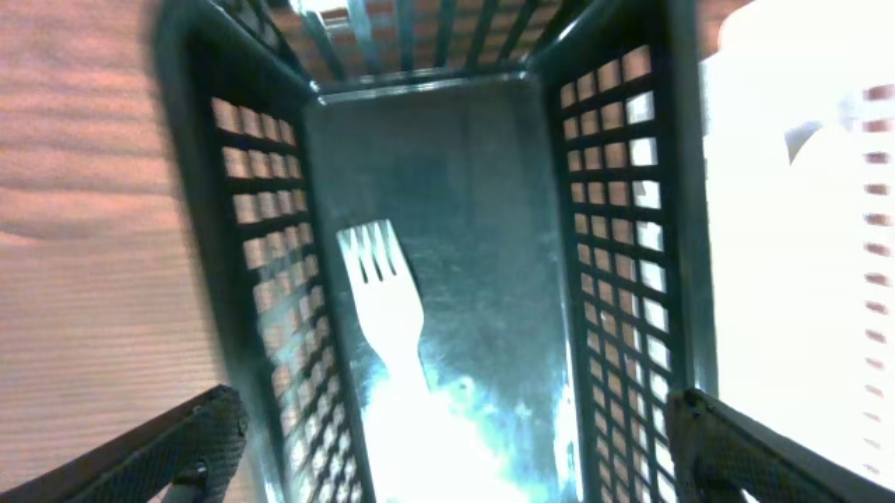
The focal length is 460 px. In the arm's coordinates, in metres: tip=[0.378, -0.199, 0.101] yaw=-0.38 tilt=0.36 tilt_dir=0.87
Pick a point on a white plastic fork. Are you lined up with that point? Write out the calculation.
White plastic fork: at (383, 287)
Spot straight below the gripper: (420, 301)
Offset right in the picture ≈ -0.017 m
Offset up in the picture ≈ 0.006 m
Picture right, in the arm's axes = (cos(yaw), sin(yaw)) = (cos(-0.38), sin(-0.38)) = (0.929, -0.371)
Picture up, in the arm's axes = (-sin(yaw), cos(yaw)) = (0.371, 0.929)
Move = offset right · picture right + offset up · picture up = -0.017 · (0.929, -0.371) + 0.006 · (0.371, 0.929) = (-0.014, 0.012) m
Target = tip + move = (0.378, -0.199) + (-0.014, 0.012) = (0.364, -0.187) m
Length of the move = √((-0.014)² + 0.012²) = 0.018 m
Lined up (within 0.02 m)? 0.018 < 0.02, so yes
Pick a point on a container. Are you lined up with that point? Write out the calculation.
Container: at (508, 139)
Spot straight below the gripper: (420, 301)
Offset right in the picture ≈ 0.037 m
Offset up in the picture ≈ 0.070 m
Picture right, in the arm's axes = (cos(yaw), sin(yaw)) = (cos(-0.38), sin(-0.38)) = (0.929, -0.371)
Picture up, in the arm's axes = (-sin(yaw), cos(yaw)) = (0.371, 0.929)
Move = offset right · picture right + offset up · picture up = 0.037 · (0.929, -0.371) + 0.070 · (0.371, 0.929) = (0.060, 0.051) m
Target = tip + move = (0.378, -0.199) + (0.060, 0.051) = (0.438, -0.148) m
Length of the move = √(0.060² + 0.051²) = 0.079 m
Lined up (within 0.02 m)? 0.079 ≥ 0.02, so no
